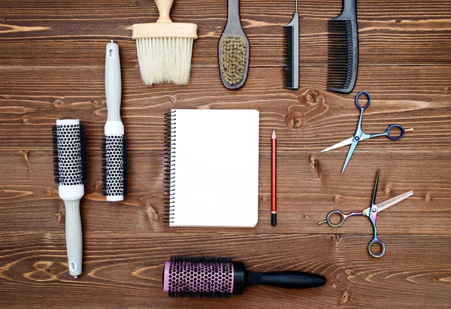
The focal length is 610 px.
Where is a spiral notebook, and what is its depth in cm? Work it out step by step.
Position in the image: (212, 168)
Edge pixels: (212, 110), (213, 225)
Apparent span = √((213 − 212)² + (225 − 110)²) = 115 px
Real span ≈ 19.3 cm
Distance = focal length × real span ÷ apparent span = 610 × 19.3 ÷ 115 = 102.4 cm
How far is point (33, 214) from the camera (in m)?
1.048
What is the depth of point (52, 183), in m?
1.044
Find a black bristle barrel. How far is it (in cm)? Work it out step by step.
Position in the image: (227, 277)
Edge pixels: (164, 276), (325, 280)
Apparent span = √((325 − 164)² + (280 − 276)²) = 161 px
Real span ≈ 26.3 cm
Distance = focal length × real span ÷ apparent span = 610 × 26.3 ÷ 161 = 99.6 cm
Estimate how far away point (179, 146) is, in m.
1.026
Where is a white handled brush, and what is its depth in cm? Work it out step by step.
Position in the image: (113, 130)
Edge pixels: (111, 40), (114, 201)
Apparent span = √((114 − 111)² + (201 − 40)²) = 161 px
Real span ≈ 26.6 cm
Distance = focal length × real span ÷ apparent span = 610 × 26.6 ÷ 161 = 100.8 cm
